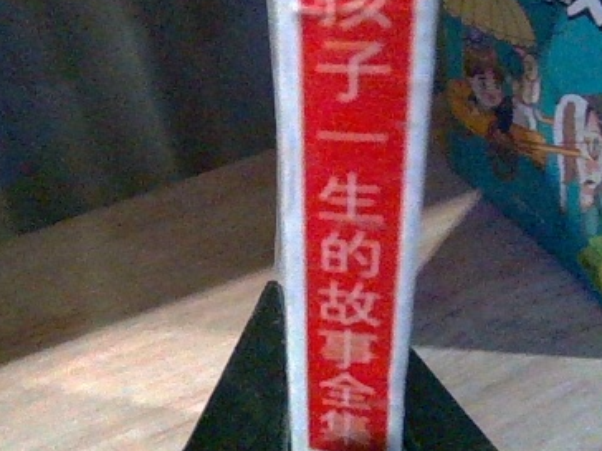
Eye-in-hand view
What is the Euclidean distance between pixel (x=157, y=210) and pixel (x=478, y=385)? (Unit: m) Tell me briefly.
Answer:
As the crow flies, pixel (x=157, y=210) to pixel (x=478, y=385) is 0.248 m.
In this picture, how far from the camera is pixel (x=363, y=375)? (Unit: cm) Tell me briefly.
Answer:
Measured from the camera, pixel (x=363, y=375) is 6.3 cm away.
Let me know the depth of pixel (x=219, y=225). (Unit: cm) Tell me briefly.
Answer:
From where the picture was taken, pixel (x=219, y=225) is about 40.4 cm away.
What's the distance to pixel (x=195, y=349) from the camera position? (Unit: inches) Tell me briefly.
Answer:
From the viewpoint of this photo, pixel (x=195, y=349) is 12.4 in away.
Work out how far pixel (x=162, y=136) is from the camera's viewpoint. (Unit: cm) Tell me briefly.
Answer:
The distance between the lens and pixel (x=162, y=136) is 53.9 cm.
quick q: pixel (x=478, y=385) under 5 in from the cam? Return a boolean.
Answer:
false
